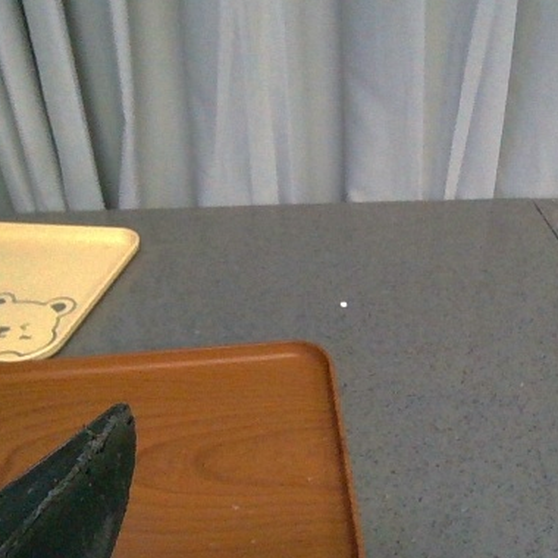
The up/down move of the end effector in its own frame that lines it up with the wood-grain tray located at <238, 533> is 22.5 cm down.
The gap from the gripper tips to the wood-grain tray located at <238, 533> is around 27.7 cm.
